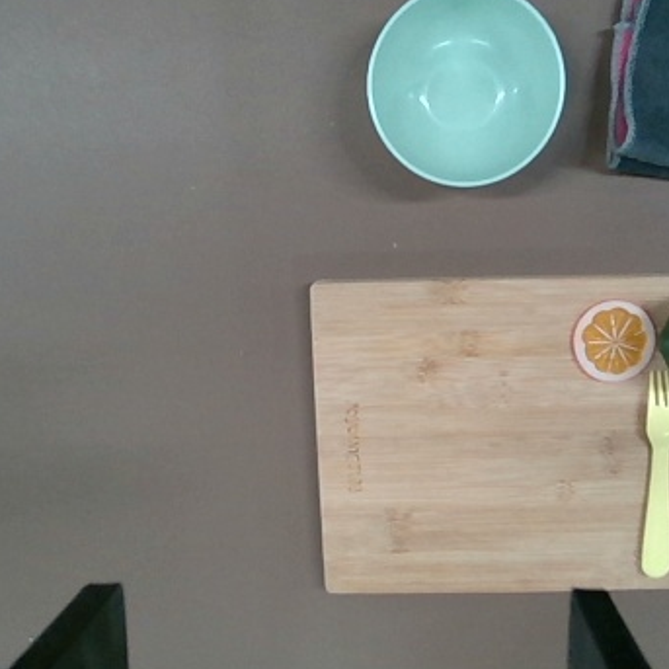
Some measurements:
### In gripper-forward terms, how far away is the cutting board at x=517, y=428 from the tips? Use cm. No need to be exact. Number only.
37

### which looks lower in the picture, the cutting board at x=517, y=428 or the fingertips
the fingertips

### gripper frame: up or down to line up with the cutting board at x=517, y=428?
down

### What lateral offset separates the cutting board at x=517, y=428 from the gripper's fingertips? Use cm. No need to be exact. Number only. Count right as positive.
+10

